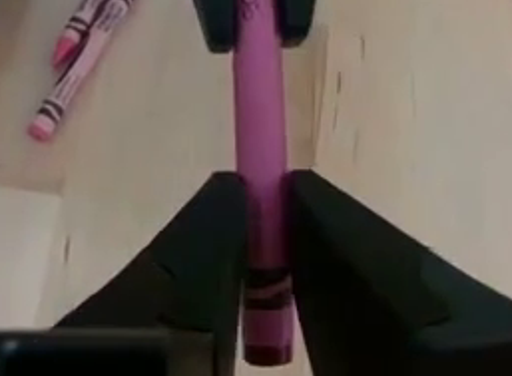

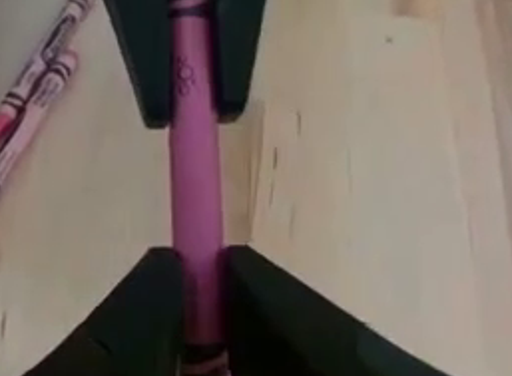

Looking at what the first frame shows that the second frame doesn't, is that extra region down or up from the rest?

Down

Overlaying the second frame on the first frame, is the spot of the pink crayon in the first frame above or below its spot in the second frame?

Above

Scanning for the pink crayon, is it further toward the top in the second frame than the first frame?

No

